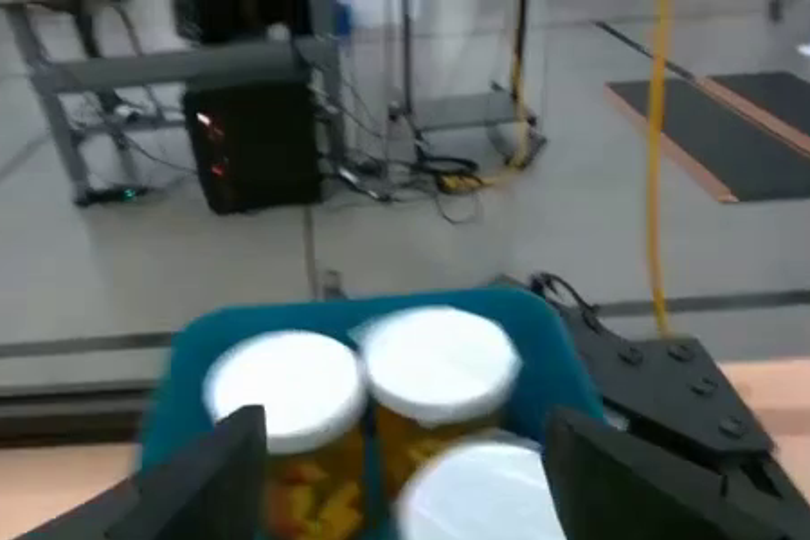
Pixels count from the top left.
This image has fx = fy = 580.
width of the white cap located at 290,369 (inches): 1.7
